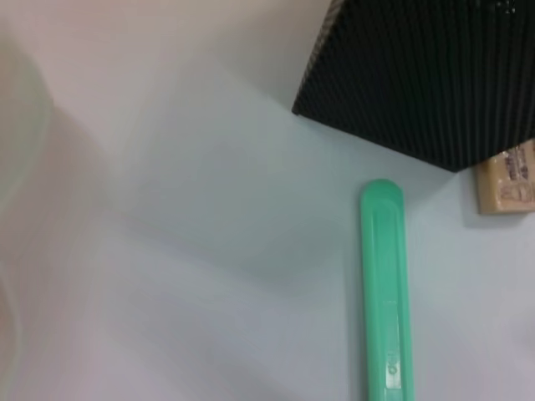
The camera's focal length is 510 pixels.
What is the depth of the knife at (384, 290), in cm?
19.7
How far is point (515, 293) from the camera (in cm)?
20.5
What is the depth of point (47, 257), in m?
0.187
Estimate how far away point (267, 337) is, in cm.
19.0
